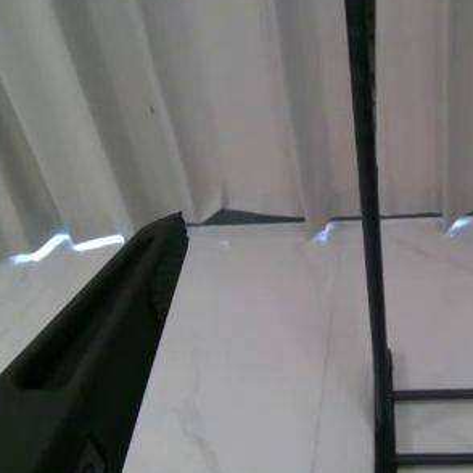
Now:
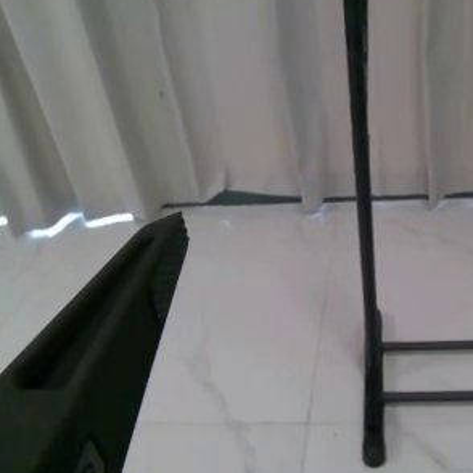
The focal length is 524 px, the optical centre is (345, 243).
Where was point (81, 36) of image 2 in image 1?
[62, 47]
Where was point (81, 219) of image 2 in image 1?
[68, 242]
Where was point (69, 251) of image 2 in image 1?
[56, 277]
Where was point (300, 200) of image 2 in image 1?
[303, 220]
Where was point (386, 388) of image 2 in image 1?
[399, 448]
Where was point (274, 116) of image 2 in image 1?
[273, 130]
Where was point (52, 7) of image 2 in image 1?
[29, 16]
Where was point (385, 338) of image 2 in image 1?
[396, 385]
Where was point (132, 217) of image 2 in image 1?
[123, 239]
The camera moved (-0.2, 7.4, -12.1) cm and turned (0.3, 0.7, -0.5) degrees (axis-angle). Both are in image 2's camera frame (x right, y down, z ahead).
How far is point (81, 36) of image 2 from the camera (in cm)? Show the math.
In image 1: (62, 47)
Lens distortion: too large to triangulate
Depth by eye ≈ 140.4 cm
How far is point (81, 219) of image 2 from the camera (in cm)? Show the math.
In image 1: (68, 242)
Lens distortion: small
With the camera's turn undone = (68, 242) rotated by (-0.3, -0.7, 0.5) degrees = (60, 242)
Shift in y = 242 - 219 = 23 px
Pixels from centre = 242 - 243 = -1 px
Depth = (focal length * move down - pixels from centre * move ahead) / shift = (524 * 7.4 - (-1) * (-12.1)) / 23 = (3877.6 - 12.1) / 23 = 3865.5 / 23 = 168.1 cm
